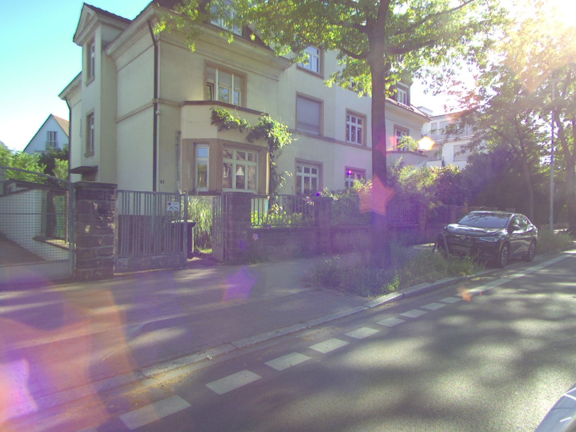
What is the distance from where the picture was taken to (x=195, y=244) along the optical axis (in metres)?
11.9

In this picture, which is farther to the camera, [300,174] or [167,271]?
[300,174]

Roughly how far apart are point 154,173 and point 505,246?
11.6 meters

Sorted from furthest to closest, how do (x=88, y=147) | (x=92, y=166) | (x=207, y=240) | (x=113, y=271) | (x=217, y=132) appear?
(x=88, y=147), (x=92, y=166), (x=217, y=132), (x=207, y=240), (x=113, y=271)

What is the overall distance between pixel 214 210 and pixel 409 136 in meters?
16.7

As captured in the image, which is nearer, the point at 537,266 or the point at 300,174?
the point at 537,266

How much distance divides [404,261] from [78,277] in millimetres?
6770

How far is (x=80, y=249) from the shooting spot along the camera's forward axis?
22.3 ft

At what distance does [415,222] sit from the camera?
15.9m

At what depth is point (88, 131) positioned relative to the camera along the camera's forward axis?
17.1 m

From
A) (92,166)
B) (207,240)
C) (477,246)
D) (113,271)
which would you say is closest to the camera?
(113,271)

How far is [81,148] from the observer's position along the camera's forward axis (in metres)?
17.7

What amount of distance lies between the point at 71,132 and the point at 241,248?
17.9 metres

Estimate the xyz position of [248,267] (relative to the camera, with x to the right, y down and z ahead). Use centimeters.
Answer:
(-93, 117, 863)

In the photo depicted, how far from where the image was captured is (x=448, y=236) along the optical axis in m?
9.87

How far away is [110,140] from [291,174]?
327 inches

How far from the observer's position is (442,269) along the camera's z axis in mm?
8961

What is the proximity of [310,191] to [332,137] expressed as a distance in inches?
126

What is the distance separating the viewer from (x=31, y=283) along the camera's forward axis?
6.51 meters

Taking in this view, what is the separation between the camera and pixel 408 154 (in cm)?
2314

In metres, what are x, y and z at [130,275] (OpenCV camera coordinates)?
(-3.23, 1.16, 7.46)

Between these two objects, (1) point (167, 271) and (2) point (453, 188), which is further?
(2) point (453, 188)

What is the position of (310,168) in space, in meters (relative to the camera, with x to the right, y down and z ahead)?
(1.15, -2.35, 18.83)
